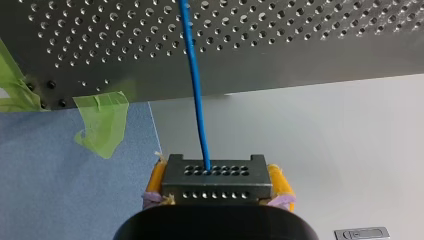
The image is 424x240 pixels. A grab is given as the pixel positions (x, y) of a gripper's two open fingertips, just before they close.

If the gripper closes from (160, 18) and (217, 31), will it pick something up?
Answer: Yes

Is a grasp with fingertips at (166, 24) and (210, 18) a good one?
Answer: Yes

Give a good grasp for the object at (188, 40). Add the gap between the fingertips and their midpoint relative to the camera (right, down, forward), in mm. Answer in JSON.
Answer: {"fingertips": [[173, 24], [203, 20]], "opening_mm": 29, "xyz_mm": [-23, -96, 275]}

